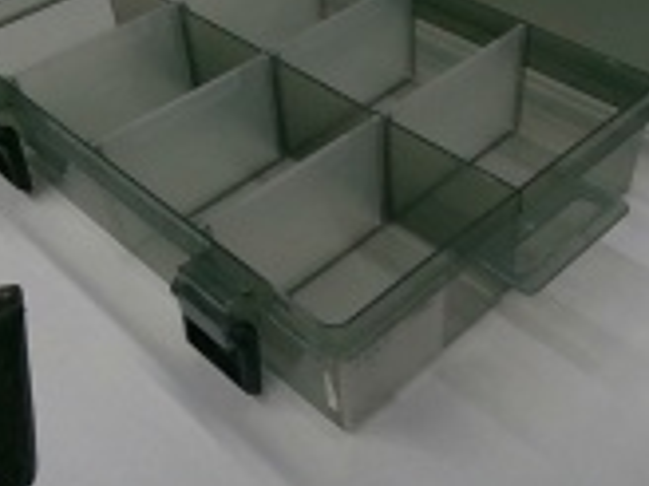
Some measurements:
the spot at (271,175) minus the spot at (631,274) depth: 4 centimeters
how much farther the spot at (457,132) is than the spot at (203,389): 4 centimeters
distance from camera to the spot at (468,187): 23 centimeters
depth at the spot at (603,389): 22 centimeters
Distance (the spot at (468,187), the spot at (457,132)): 5 centimeters
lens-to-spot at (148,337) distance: 24 centimeters
